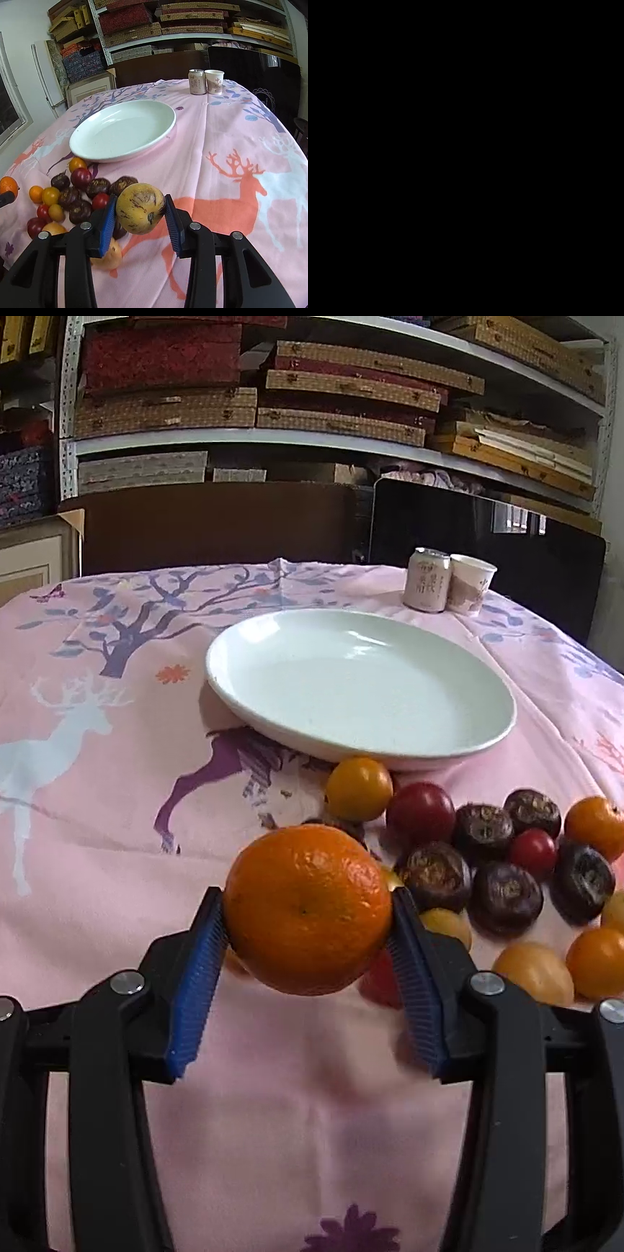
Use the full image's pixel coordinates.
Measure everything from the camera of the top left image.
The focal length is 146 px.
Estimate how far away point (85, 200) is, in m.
0.200
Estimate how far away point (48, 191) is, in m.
0.212
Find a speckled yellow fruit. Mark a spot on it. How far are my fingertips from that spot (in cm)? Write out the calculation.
Where the fingertips would meet: pixel (142, 201), depth ≈ 12.9 cm
Speckled yellow fruit: pixel (140, 208), depth ≈ 9.7 cm
Forward = object depth - fingertip depth = 9.7 - 12.9 = -3.2 cm
Right of the fingertips ≈ -0.2 cm
Down from the fingertips ≈ -0.4 cm
Total distance = √(forward² + right² + down²) = √((-3.2)² + (-0.2)² + (-0.4)²) = 3.2 cm
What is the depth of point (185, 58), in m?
0.954
